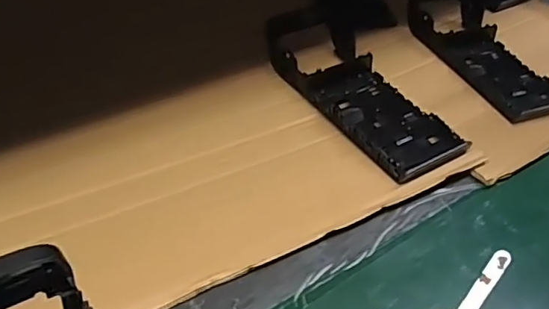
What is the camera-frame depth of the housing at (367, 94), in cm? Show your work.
Opposite edges: (280, 13), (433, 170)
True size across the view ~ 20.1 cm
Apparent size = sqrt((433 - 280)**2 + (170 - 13)**2) = 219 px
Focal length ~ 530 px
Depth = focal length * true size / apparent size = 530 * 20.1 / 219 = 48.6 cm
